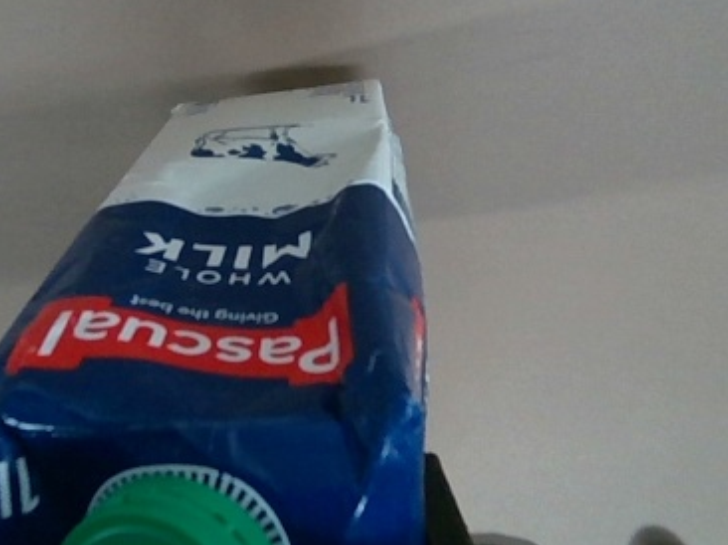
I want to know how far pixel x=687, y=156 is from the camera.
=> From where the picture was taken, pixel x=687, y=156 is about 31.8 centimeters away.
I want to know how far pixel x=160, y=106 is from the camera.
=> From where the picture was taken, pixel x=160, y=106 is about 29.8 centimeters away.
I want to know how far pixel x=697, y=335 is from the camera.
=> From where the picture was taken, pixel x=697, y=335 is about 37.3 centimeters away.
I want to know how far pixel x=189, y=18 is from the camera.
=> From where the picture was taken, pixel x=189, y=18 is about 27.7 centimeters away.
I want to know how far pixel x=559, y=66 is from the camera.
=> From where the picture was taken, pixel x=559, y=66 is about 29.4 centimeters away.
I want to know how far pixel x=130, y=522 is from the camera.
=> From where the picture was taken, pixel x=130, y=522 is about 8.9 centimeters away.
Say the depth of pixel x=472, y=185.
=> Seen from the camera, pixel x=472, y=185 lies at a depth of 32.3 centimeters.
